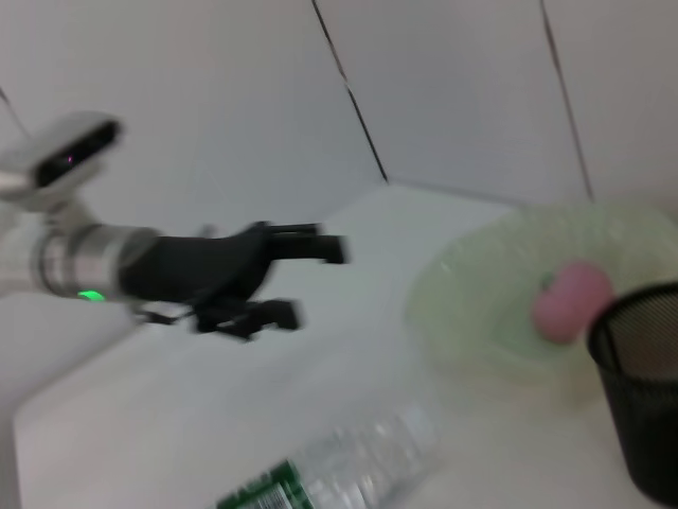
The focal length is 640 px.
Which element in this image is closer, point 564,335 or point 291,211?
point 564,335

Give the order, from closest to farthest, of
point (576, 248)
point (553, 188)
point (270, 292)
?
1. point (576, 248)
2. point (553, 188)
3. point (270, 292)

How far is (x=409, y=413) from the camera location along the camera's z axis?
44.0 cm

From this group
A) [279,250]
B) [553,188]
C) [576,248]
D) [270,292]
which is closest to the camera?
[279,250]

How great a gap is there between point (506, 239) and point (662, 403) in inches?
11.56

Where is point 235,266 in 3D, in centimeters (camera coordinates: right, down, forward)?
(-7.1, 0.7, 41.3)

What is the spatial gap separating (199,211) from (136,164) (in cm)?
10.2

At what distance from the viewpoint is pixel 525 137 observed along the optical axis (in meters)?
0.667

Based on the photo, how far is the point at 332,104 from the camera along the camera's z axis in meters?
0.916

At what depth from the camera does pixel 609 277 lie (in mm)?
501

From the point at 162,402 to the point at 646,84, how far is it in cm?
54.6

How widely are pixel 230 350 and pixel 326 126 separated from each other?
36.9 cm

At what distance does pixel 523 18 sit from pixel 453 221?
26.3 cm

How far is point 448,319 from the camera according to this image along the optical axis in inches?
21.45

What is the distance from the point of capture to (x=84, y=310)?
83.8cm

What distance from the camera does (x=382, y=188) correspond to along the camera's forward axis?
97.4 centimetres

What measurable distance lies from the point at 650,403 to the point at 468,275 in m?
0.276

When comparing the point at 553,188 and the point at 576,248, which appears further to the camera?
the point at 553,188

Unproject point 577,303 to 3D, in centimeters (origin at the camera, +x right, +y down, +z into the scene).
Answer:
(17.2, 3.6, 48.0)

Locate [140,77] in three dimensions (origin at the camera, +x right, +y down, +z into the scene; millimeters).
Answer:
(-252, -218, 793)

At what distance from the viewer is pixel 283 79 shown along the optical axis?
34.41 inches

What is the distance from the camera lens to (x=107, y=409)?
2.344ft

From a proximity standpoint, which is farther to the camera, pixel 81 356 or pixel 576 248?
pixel 81 356
